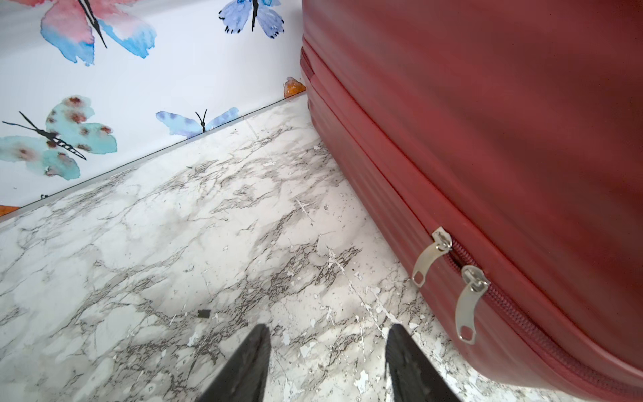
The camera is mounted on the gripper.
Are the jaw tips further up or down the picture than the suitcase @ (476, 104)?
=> down
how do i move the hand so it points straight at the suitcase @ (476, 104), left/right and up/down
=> right by 7 cm; up by 8 cm
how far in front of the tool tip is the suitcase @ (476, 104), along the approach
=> 5 cm
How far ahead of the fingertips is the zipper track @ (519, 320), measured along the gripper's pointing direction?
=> 2 cm
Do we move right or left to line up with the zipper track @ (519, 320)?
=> right
